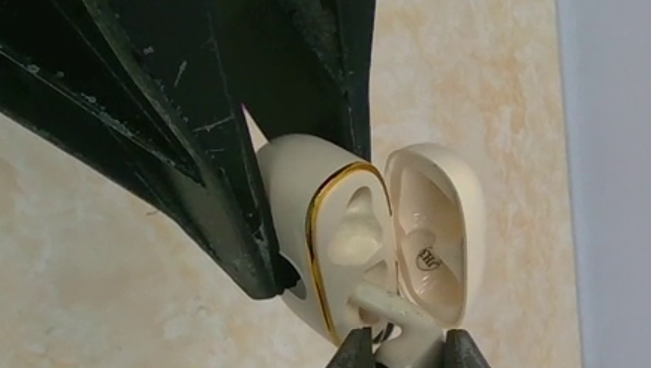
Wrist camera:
Quick one: depth of the spot at pixel (65,219), in centimetres? Just the number.
38.3
Compute the depth of the spot at pixel (118,97) in camera coordinates. I need it in centimetres. Just the number.
13.0
Nearer to camera: the spot at pixel (341,174), or the spot at pixel (635,60)?
spot at pixel (341,174)
For this image, determine the depth of the spot at pixel (328,11). I need it in centimetres. Just the number.
12.9
